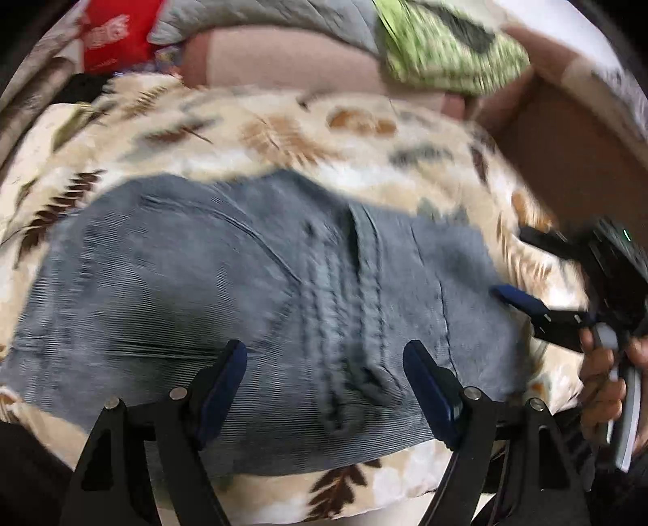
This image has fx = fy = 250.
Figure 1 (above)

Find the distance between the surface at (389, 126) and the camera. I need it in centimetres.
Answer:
About 38.6 cm
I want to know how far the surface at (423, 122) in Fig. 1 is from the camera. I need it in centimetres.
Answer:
About 44.5 cm
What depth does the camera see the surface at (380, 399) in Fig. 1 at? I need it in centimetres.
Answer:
About 13.9 cm
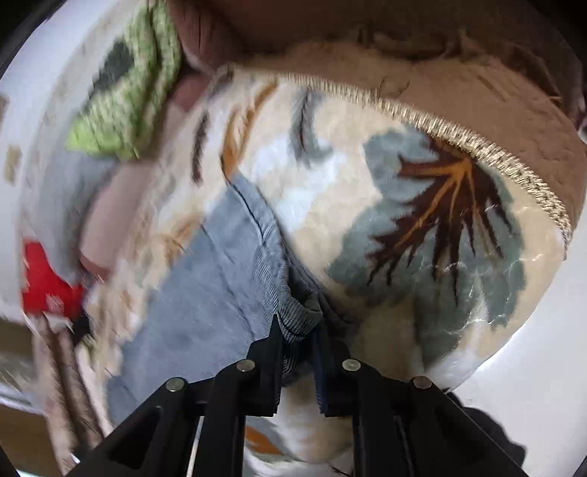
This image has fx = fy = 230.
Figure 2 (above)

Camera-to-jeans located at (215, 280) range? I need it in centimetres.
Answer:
About 18.5 cm
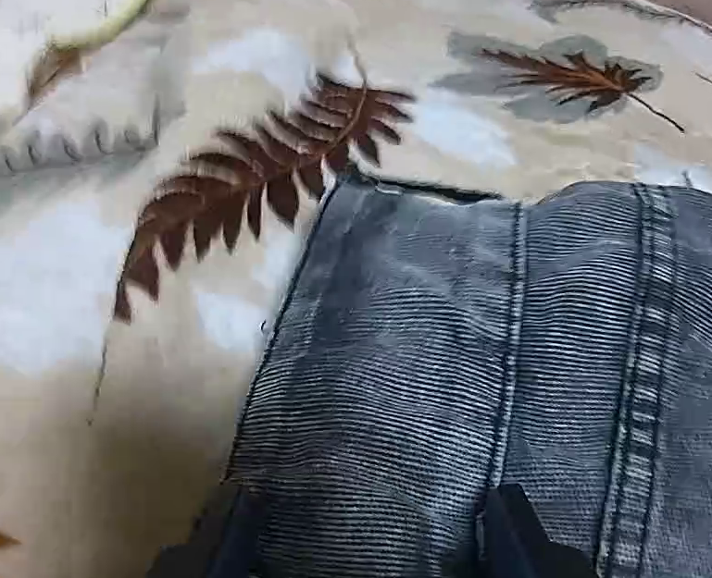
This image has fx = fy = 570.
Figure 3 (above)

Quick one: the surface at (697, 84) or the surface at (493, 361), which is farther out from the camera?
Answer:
The surface at (697, 84)
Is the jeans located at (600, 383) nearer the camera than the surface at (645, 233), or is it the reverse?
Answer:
The jeans located at (600, 383)
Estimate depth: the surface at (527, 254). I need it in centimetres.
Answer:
About 15.3 cm
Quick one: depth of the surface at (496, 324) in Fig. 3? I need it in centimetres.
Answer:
About 14.3 cm
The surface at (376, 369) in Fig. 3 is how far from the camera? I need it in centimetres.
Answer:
About 13.8 cm
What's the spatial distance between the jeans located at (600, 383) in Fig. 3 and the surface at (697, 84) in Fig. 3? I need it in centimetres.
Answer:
About 31.6 cm
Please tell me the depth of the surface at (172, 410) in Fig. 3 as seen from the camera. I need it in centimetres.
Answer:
About 14.5 cm
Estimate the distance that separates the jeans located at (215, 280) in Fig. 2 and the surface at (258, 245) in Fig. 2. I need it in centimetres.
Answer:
About 5.3 cm
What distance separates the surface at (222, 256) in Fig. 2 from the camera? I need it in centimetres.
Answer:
About 19.0 cm
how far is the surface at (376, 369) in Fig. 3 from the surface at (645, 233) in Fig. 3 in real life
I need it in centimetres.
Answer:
About 8.7 cm
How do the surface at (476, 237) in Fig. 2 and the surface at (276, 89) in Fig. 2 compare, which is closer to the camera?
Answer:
The surface at (476, 237) in Fig. 2
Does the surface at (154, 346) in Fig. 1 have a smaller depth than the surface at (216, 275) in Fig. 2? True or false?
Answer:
True
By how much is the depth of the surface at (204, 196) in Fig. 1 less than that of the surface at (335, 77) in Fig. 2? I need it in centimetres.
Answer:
2.9 cm
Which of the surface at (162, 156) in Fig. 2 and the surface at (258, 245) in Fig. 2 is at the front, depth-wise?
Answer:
The surface at (258, 245) in Fig. 2
